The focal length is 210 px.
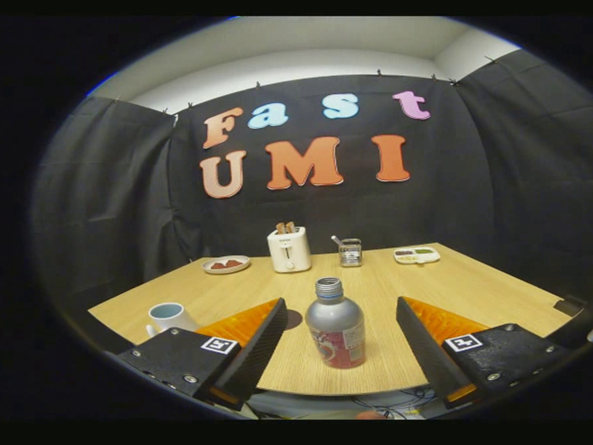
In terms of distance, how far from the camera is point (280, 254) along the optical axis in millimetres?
717

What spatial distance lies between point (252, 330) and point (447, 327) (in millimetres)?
109

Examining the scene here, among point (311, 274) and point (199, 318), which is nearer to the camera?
point (199, 318)

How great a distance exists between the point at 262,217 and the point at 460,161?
1.026 meters

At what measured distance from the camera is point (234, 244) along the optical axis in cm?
110.1

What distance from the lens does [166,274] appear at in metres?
0.807

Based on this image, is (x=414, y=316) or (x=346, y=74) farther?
(x=346, y=74)

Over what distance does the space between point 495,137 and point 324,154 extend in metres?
0.879

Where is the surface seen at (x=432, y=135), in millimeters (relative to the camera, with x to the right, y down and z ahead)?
(621, -484, 769)

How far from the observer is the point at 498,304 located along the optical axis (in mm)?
241

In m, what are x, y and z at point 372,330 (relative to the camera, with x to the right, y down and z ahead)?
(0.128, 0.227, 0.319)

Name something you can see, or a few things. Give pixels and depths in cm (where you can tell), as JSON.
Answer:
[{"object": "cup", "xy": [166, 316]}, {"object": "plate", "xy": [226, 264], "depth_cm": 83.7}, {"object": "toaster", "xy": [290, 249], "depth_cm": 70.7}, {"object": "tray", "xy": [416, 255], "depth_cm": 64.2}, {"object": "bottle", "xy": [336, 324], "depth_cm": 21.3}, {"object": "small jar", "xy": [350, 251], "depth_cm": 69.4}]

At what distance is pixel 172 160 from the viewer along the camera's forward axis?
1.101 metres

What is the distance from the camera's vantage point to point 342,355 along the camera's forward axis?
223 mm

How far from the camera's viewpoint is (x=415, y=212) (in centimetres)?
84.2

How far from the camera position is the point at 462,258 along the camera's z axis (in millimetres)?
542

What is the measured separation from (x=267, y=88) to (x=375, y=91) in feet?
1.944

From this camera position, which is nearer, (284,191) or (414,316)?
(414,316)
